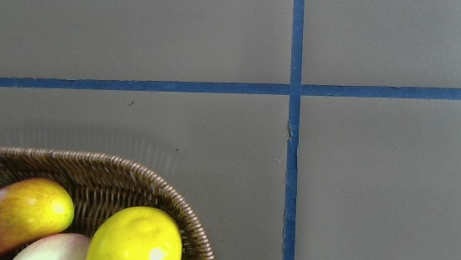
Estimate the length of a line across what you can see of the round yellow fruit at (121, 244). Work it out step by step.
Real size: about 6.7 cm
Edge pixels: (90, 244), (180, 244)
Apparent size = 180 - 90 = 90 px
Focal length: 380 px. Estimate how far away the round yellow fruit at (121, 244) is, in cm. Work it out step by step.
Depth = focal length * real size / apparent size = 380 * 6.7 / 90 = 28.3 cm
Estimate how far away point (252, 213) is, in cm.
34.6
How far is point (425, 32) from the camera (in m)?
0.34
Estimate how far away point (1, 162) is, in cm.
35.1
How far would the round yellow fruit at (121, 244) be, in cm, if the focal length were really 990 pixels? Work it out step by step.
Depth = focal length * real size / apparent size = 990 * 6.7 / 90 = 73.7 cm
